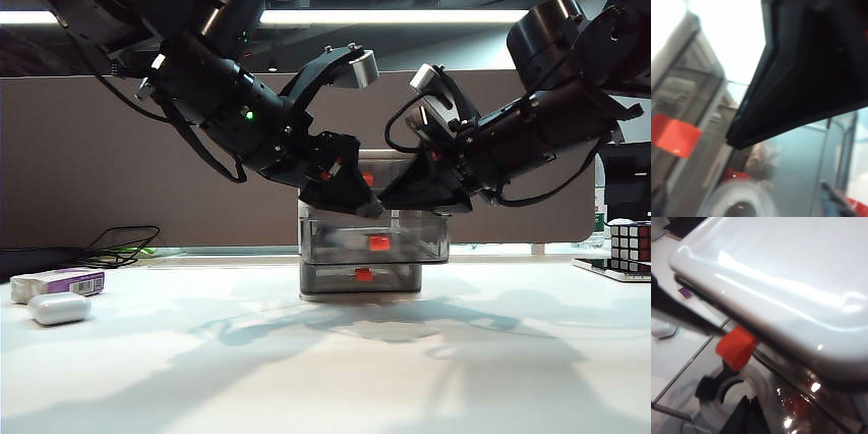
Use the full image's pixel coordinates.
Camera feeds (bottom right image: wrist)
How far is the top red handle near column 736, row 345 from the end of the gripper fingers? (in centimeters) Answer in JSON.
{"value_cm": 2.8}
